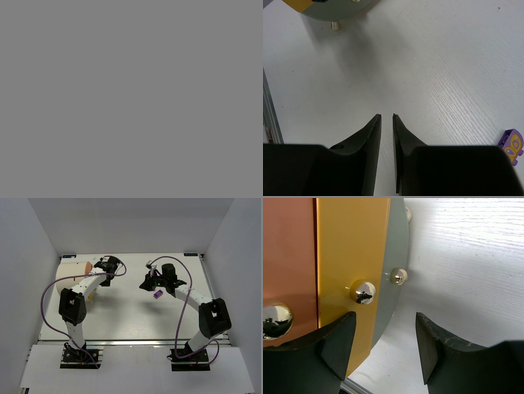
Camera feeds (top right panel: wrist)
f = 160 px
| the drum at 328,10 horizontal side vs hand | Left |
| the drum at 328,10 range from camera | 33.2 centimetres |
